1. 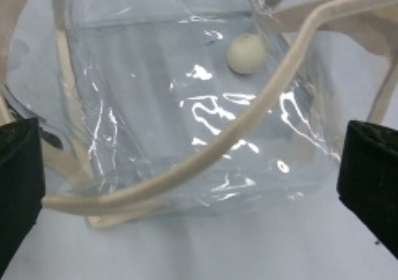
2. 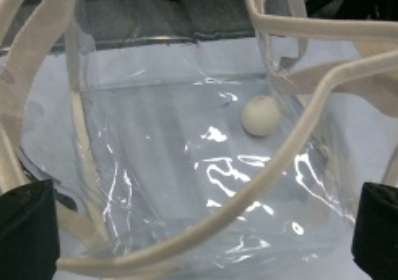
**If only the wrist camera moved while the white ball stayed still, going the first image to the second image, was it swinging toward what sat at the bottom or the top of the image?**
the top

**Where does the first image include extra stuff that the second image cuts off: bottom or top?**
bottom

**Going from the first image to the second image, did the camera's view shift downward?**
no

